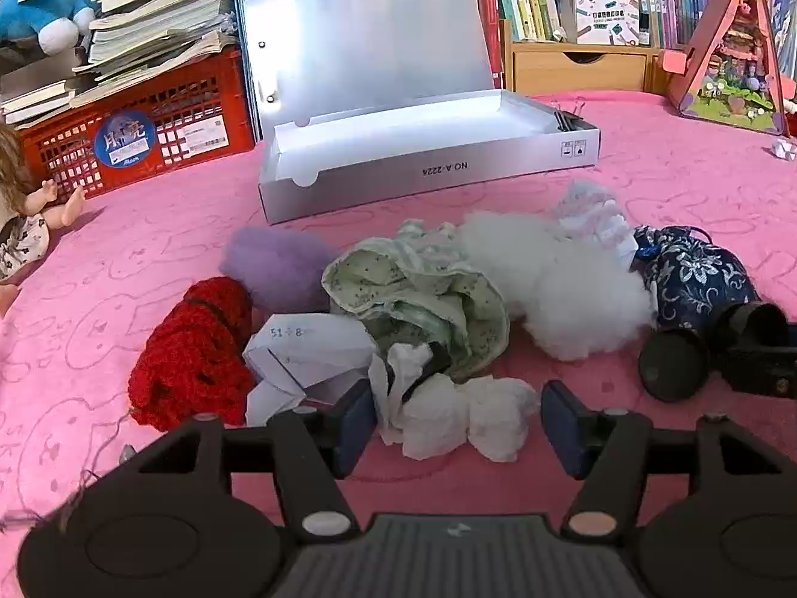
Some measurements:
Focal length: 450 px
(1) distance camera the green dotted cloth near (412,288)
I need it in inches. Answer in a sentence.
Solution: The estimated depth of the green dotted cloth near (412,288) from the camera is 7.0 in.
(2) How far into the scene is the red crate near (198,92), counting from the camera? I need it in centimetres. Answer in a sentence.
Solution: The estimated depth of the red crate near (198,92) from the camera is 47.8 cm.
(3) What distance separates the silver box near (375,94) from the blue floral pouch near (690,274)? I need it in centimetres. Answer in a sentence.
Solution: As the crow flies, the silver box near (375,94) to the blue floral pouch near (690,274) is 48.2 cm.
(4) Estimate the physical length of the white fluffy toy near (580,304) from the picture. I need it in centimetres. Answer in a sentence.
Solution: Based on the photo, the length of the white fluffy toy near (580,304) is estimated at 8.4 cm.
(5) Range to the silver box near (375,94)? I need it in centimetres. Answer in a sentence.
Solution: The estimated depth of the silver box near (375,94) from the camera is 55.1 cm.
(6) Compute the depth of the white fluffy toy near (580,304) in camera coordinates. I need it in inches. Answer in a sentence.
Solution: The estimated depth of the white fluffy toy near (580,304) from the camera is 7.2 in.
